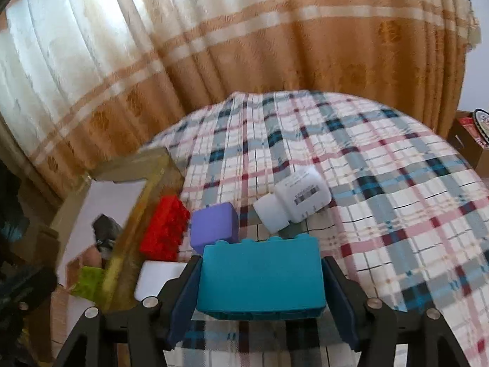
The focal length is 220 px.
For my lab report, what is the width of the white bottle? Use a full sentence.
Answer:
To grasp the white bottle, the gripper must open about 3.4 cm.
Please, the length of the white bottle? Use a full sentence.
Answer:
The physical length of the white bottle comes to roughly 5.6 cm.
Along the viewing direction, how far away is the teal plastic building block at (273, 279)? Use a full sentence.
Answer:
The teal plastic building block at (273, 279) lies at roughly 9.9 cm from the camera.
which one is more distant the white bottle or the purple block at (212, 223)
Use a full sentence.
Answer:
Comparing how far the white bottle and the purple block at (212, 223) are from the camera, the farther is the purple block.
